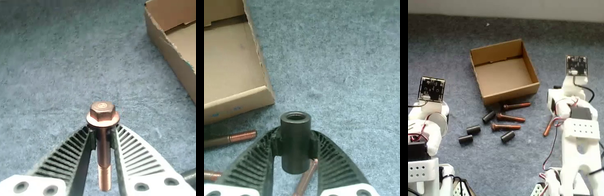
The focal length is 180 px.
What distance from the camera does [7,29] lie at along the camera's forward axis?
379mm

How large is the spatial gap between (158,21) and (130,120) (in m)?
0.15

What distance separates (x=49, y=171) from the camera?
86 mm

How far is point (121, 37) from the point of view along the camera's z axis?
0.30 metres

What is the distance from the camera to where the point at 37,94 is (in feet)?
0.95

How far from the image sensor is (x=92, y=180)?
217 millimetres

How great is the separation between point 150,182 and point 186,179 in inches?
5.30

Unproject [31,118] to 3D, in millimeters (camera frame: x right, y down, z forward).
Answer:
(-97, 30, 275)

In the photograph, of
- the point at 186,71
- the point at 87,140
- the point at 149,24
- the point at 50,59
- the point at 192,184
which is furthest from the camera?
the point at 50,59

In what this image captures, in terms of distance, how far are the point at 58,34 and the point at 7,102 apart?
14.5 cm

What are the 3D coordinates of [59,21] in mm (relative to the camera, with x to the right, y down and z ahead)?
(-72, -142, 349)

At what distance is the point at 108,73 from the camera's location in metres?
0.28

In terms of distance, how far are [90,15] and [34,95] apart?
174 mm

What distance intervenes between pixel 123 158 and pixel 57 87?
0.21 m

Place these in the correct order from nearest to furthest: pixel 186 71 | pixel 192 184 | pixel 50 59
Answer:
1. pixel 192 184
2. pixel 186 71
3. pixel 50 59

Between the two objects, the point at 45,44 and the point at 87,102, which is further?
the point at 45,44

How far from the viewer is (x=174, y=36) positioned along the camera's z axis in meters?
0.27

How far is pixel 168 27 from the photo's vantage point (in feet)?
0.90

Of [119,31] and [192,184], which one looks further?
[119,31]

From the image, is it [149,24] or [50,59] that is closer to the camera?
[149,24]

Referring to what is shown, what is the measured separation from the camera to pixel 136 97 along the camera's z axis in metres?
0.25

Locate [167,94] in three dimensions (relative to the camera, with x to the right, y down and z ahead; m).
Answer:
(0.090, -0.005, 0.237)

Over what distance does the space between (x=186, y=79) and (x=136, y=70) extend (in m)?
0.07
